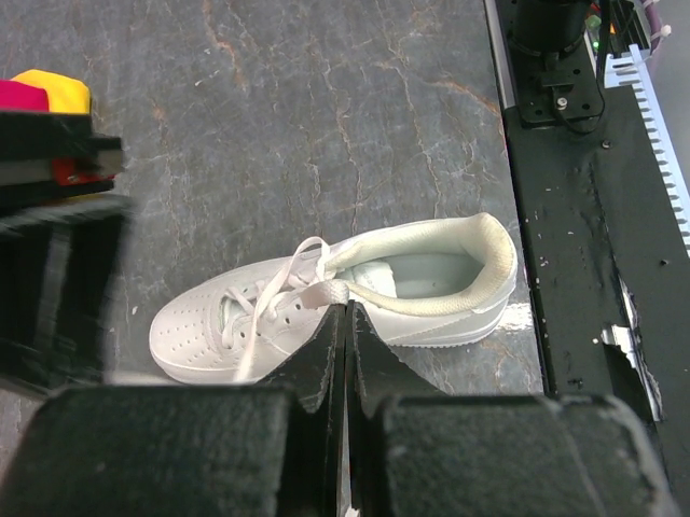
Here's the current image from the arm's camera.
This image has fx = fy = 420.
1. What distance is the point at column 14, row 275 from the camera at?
approximately 11.2 centimetres
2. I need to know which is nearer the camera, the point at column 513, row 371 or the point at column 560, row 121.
the point at column 513, row 371
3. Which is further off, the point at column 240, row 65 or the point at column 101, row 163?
the point at column 240, row 65
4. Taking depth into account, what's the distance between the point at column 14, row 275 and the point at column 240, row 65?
approximately 43.3 centimetres
